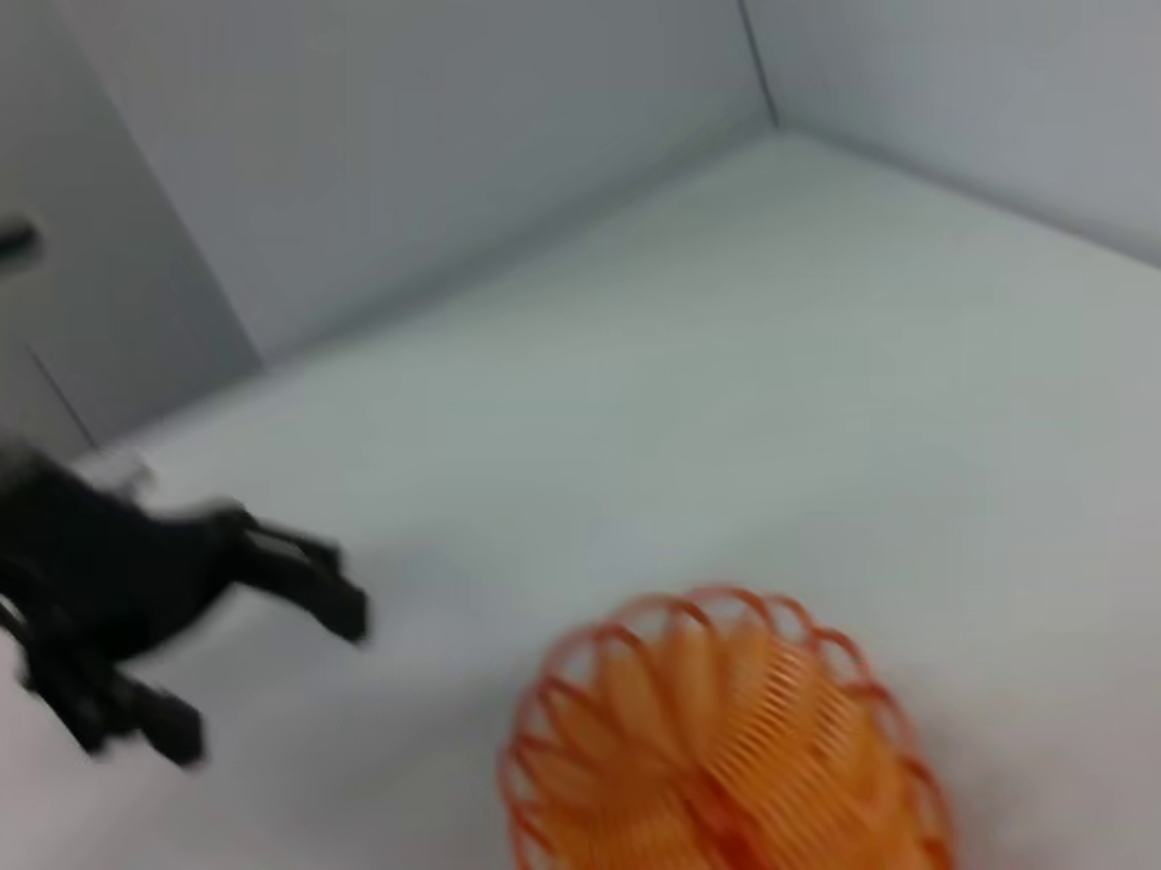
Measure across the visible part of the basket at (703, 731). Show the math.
Actual span ≈ 13.5 cm
Edges: (515, 728), (910, 728)
Apparent span = 910 − 515 = 395 px
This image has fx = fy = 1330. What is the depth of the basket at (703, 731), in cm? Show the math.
Depth = focal length × actual span ÷ apparent span = 1330 × 13.5 ÷ 395 = 45.5 cm
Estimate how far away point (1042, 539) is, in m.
0.525
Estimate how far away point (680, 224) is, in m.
0.890
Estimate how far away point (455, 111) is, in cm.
91.1
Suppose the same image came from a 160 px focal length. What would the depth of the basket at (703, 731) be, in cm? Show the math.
Depth = focal length × actual span ÷ apparent span = 160 × 13.5 ÷ 395 = 5.5 cm
